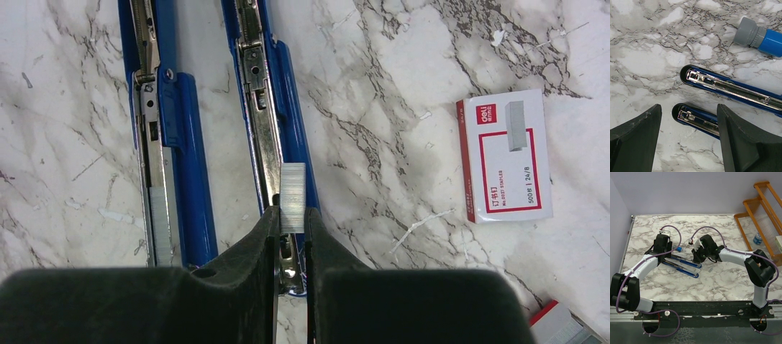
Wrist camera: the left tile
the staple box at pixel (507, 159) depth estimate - 16.3 cm.
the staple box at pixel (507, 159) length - 6.7 cm.
